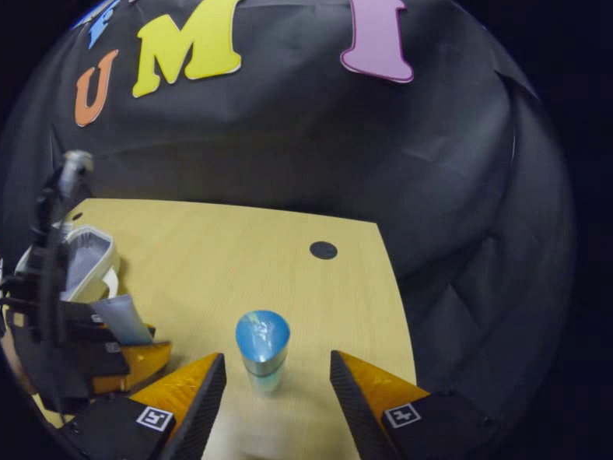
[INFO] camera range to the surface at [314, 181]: 0.646 m
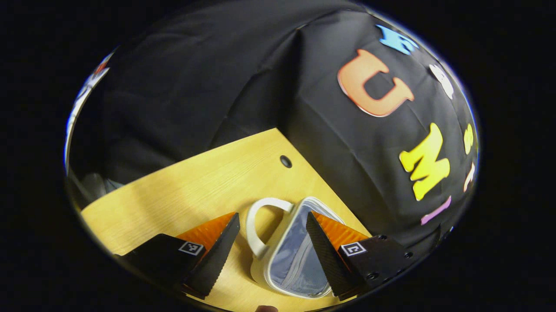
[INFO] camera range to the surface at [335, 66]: 0.385 m
